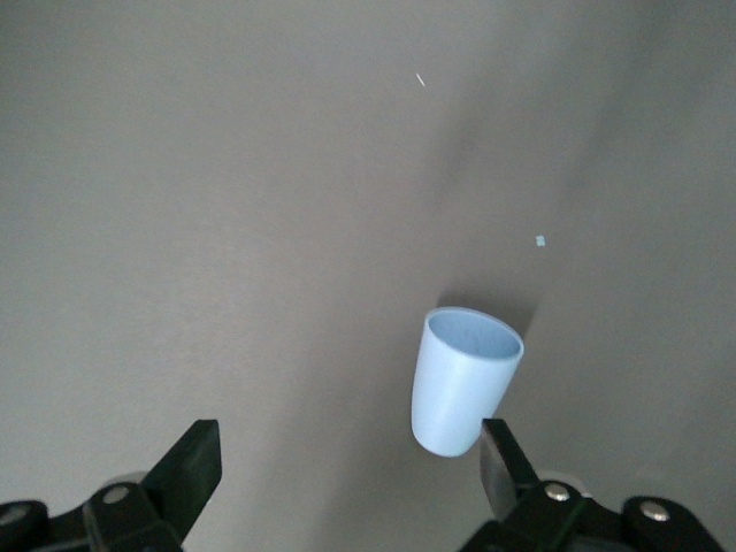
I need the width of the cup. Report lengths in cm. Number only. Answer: 6.7
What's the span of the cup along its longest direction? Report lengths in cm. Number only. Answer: 12.0
